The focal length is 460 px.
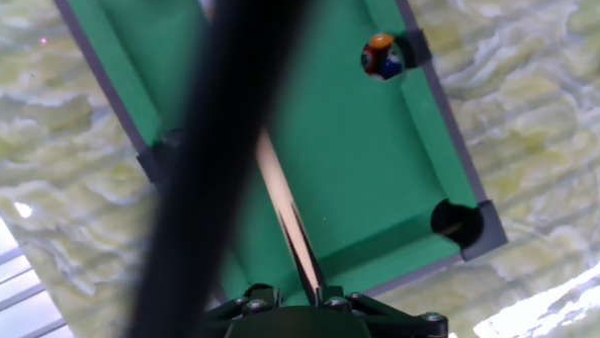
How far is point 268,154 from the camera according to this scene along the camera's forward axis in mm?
348

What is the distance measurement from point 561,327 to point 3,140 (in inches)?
22.27

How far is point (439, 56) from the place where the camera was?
0.412 meters

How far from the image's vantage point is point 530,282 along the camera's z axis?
1.490 feet

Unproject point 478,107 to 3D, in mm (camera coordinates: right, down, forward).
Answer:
(163, -56, 422)

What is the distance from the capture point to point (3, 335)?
1.447 ft

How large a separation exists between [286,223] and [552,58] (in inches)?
11.25

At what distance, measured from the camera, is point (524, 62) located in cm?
41.6

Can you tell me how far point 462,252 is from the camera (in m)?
0.365

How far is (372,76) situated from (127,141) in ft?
0.735

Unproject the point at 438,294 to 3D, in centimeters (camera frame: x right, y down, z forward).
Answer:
(13.8, 12.5, 45.2)

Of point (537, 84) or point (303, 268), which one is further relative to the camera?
point (537, 84)

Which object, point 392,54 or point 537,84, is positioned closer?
point 392,54

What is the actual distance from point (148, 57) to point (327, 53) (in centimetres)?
13.7

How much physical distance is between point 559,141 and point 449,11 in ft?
0.524

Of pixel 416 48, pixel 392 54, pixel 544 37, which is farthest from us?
pixel 544 37

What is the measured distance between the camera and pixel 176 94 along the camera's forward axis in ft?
1.172

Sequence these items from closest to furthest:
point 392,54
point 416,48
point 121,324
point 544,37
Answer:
1. point 416,48
2. point 392,54
3. point 544,37
4. point 121,324

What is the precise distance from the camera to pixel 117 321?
0.442 metres

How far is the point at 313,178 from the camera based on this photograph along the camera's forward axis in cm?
37.4

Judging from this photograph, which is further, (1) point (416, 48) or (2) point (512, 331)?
(2) point (512, 331)

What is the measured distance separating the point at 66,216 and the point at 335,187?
25.1 cm

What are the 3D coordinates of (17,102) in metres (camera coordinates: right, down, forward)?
(-0.248, -0.058, 0.405)
